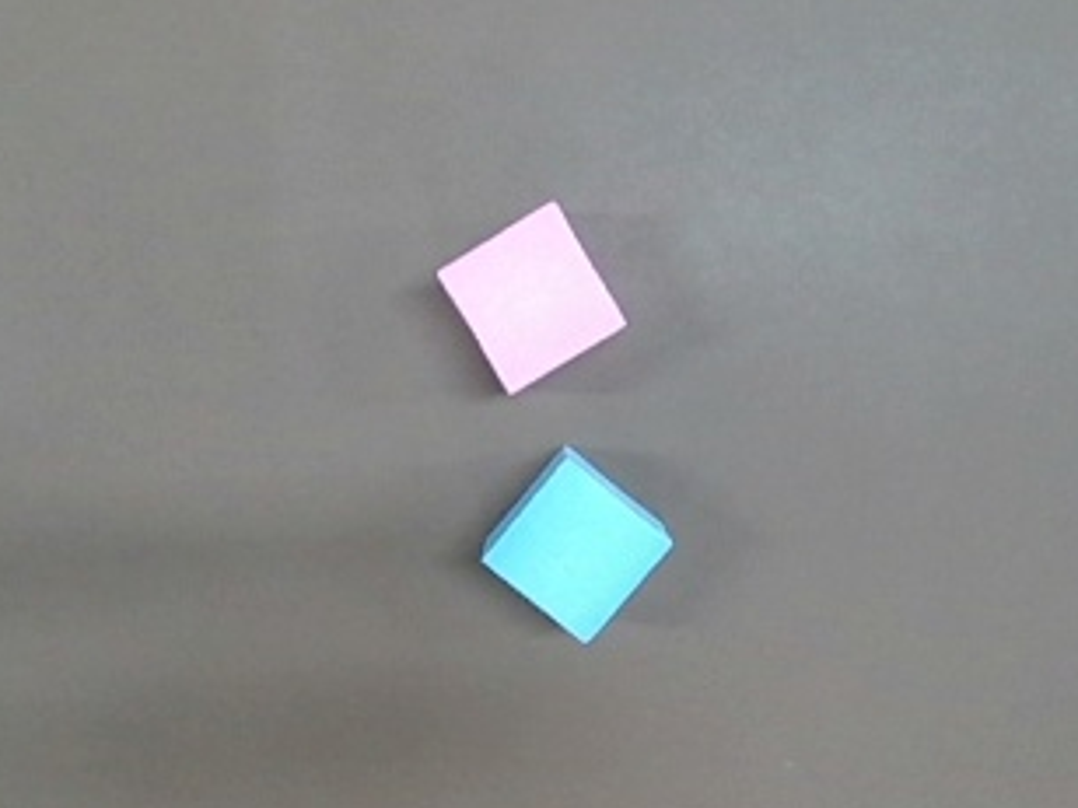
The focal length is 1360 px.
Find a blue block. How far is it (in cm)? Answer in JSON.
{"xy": [579, 543], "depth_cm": 59.3}
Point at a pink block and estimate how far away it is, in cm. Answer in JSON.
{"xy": [530, 299], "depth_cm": 57.8}
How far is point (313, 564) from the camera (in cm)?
65.5
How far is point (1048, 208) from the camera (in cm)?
62.5
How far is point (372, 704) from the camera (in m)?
0.664
